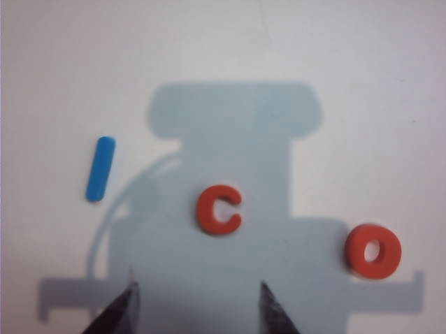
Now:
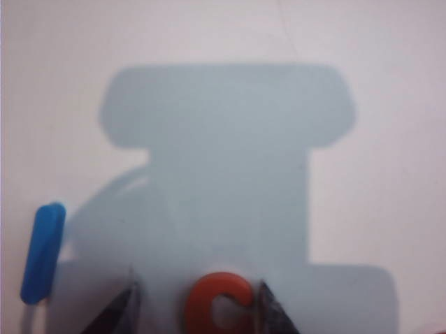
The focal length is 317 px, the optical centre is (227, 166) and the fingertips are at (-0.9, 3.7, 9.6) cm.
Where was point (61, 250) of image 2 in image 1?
[112, 167]
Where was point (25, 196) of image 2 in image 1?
[89, 131]
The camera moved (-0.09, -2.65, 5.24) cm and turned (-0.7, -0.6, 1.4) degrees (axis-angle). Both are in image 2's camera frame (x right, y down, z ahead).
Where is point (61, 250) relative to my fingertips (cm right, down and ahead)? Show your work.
Match in image 1: (112, 167)
Lens distortion: small
With the camera's turn undone = (112, 167) rotated by (0.7, 0.6, -1.4) degrees = (116, 166)
Shift in y = 166 - 250 = -84 px
Pixels from centre = 166 - 166 = 0 px
Depth = (focal length * move down - pixels from centre * move ahead) / shift = (317 * (-2.65) - 0 * 5.24) / (-84) = (-840.05 - 0) / (-84) = -840.05 / (-84) = 10.0 cm
Right of the camera = (x - centre x) * depth / focal length = (61 - 227) * 10.0 / 317 = -5.2 cm
Down from the camera = (y - centre y) * depth / focal length = (250 - 166) * 10.0 / 317 = 2.6 cm
From the fingertips = (right, down, depth) - fingertips = (-5.2, 2.6, 10.0) - (-0.9, 3.7, 9.6) = (-4.3, -1.1, 0.4) cm
Would closing now pinch that exact spot? maybe
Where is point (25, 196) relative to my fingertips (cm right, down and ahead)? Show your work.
Match in image 1: (89, 131)
Lens distortion: small
With the camera's turn undone = (89, 131) rotated by (0.7, 0.6, -1.4) degrees = (92, 131)
Shift in x = 92 - 25 = 67 px
Pixels from centre = 92 - 227 = -135 px
Depth = (focal length * move right - pixels from centre * move ahead) / shift = (317 * (-0.09) - (-135) * 5.24) / 67 = (-28.53 - (-707.4)) / 67 = 678.87 / 67 = 10.1 cm
Right of the camera = (x - centre x) * depth / focal length = (25 - 227) * 10.1 / 317 = -6.4 cm
Down from the camera = (y - centre y) * depth / focal length = (196 - 166) * 10.1 / 317 = 1.0 cm
From the fingertips = (right, down, depth) - fingertips = (-6.4, 1.0, 10.1) - (-0.9, 3.7, 9.6) = (-5.5, -2.7, 0.5) cm
Would closing now pinch that exact spot? no
